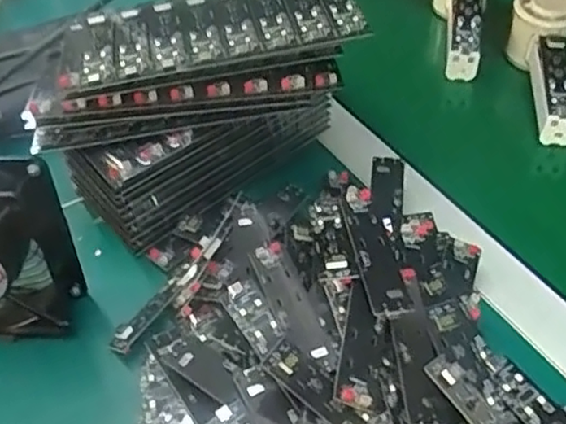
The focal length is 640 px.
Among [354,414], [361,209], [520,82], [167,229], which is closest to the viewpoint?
[354,414]

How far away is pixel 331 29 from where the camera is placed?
17.13 inches

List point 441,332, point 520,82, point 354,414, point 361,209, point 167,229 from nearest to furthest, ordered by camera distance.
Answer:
1. point 354,414
2. point 441,332
3. point 361,209
4. point 167,229
5. point 520,82

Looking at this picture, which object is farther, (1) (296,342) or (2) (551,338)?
(2) (551,338)

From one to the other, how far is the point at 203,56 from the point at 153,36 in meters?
0.048

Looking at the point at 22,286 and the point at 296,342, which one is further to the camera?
the point at 22,286

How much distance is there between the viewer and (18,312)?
0.425 metres

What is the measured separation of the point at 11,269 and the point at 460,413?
0.934 ft

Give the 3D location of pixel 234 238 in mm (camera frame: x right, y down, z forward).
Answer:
(-33, 18, 439)

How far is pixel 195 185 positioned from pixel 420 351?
7.95 inches

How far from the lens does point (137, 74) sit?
1.385 feet

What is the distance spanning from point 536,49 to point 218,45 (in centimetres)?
30.1

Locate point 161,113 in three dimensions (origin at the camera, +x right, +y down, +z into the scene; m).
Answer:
(-0.084, -0.068, 0.438)

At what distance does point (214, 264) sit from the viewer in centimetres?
41.8

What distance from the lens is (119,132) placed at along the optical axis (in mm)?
447

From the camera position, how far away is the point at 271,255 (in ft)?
1.348

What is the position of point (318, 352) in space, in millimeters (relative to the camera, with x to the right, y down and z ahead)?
(19, 79, 366)

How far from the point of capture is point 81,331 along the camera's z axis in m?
0.431

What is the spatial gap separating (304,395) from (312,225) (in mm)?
121

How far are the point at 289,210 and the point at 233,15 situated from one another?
0.480 ft

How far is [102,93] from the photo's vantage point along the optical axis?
42.7 centimetres

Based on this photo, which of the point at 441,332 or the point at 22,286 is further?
the point at 22,286

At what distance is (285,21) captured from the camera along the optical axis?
1.470 ft
